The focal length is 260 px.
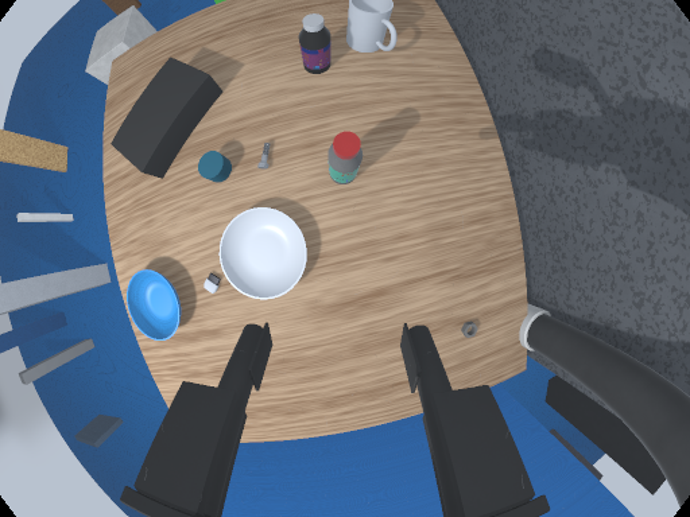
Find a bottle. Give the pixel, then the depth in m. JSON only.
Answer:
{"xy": [345, 151], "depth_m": 0.263}

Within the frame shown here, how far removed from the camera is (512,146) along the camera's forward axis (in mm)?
423

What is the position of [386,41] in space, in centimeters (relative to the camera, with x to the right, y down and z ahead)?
(7.8, -41.4, 37.0)

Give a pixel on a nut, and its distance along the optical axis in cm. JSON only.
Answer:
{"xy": [472, 331], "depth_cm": 42.3}

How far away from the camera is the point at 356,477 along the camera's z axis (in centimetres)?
42.8

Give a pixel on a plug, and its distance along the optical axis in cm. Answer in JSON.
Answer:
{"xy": [212, 283], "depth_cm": 39.3}

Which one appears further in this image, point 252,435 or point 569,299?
point 252,435

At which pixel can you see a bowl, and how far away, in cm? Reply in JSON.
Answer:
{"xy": [263, 253], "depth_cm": 39.8}

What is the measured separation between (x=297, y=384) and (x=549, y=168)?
598 mm

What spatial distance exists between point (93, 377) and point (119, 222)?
2.335m

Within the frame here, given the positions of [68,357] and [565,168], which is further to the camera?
[68,357]

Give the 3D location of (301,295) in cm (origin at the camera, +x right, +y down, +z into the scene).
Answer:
(-7.0, 5.9, 41.1)

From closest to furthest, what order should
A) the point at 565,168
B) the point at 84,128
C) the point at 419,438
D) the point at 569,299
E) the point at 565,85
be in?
the point at 565,85 → the point at 565,168 → the point at 569,299 → the point at 419,438 → the point at 84,128

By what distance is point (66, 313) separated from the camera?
1.299 meters

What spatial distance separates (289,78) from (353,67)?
0.379 ft

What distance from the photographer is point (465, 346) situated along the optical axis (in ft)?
1.421

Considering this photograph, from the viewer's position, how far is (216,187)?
38.7 centimetres

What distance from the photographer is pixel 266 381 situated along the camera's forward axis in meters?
0.424

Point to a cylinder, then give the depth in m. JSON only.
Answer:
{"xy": [214, 166], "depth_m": 0.348}

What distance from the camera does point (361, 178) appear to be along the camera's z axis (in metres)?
0.396

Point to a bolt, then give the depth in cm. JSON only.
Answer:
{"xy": [264, 156], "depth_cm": 37.4}

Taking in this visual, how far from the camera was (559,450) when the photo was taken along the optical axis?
29.6 centimetres

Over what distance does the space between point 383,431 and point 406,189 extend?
0.581 m
